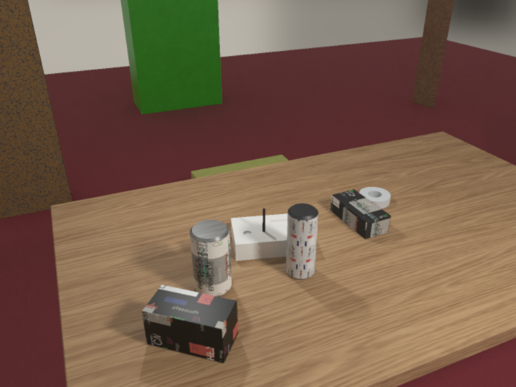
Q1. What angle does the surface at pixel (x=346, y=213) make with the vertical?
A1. ~0°

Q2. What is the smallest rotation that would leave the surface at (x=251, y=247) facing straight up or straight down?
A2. ~90°

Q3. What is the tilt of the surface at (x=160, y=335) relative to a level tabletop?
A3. ~90°

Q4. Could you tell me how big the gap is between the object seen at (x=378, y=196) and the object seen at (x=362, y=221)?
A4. ~2.0 cm

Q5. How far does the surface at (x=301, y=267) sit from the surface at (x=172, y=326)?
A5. ~26.1 cm

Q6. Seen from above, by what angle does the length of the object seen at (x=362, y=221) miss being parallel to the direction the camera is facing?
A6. ~25°

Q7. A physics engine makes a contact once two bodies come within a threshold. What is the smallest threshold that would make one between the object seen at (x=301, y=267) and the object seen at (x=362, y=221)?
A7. ~14.9 cm

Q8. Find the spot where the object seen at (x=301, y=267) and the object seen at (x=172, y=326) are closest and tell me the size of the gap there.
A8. ~16.3 cm

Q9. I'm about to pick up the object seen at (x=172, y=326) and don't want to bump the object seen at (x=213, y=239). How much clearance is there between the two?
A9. ~6.1 cm

